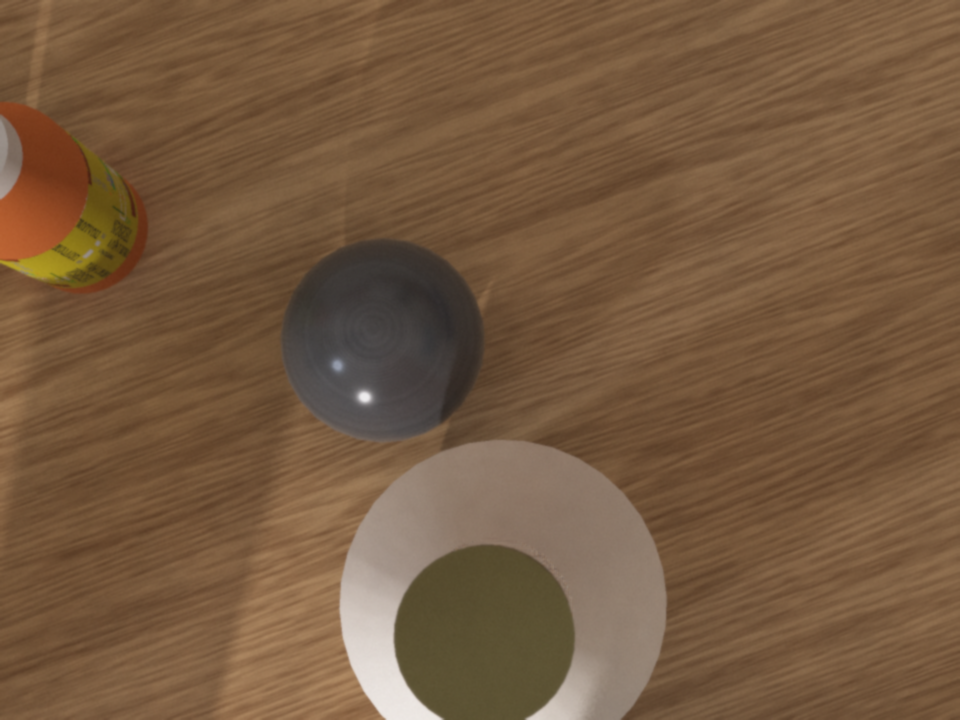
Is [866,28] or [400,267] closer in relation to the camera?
[400,267]

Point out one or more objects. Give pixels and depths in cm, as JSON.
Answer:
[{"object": "bottle", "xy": [501, 599], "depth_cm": 28.0}]

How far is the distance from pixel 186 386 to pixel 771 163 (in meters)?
0.22

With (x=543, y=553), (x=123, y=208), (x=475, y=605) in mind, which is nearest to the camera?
(x=475, y=605)

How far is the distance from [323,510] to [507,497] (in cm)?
22.9

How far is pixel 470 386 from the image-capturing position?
547mm

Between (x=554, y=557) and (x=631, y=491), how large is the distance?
0.24m

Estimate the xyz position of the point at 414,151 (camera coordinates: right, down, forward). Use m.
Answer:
(-0.023, -0.073, 0.594)

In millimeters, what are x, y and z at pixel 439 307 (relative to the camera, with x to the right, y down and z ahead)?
(-13, -16, 529)

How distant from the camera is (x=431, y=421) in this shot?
542 mm

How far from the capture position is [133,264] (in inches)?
23.29

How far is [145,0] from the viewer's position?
1.980 feet

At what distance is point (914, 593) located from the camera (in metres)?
0.57

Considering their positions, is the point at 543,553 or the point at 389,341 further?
the point at 389,341

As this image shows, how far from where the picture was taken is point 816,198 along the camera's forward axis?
0.59 m

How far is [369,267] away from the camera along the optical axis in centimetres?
53.1

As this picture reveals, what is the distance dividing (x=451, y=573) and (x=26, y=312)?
0.35 metres

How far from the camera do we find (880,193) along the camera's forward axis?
0.59 metres
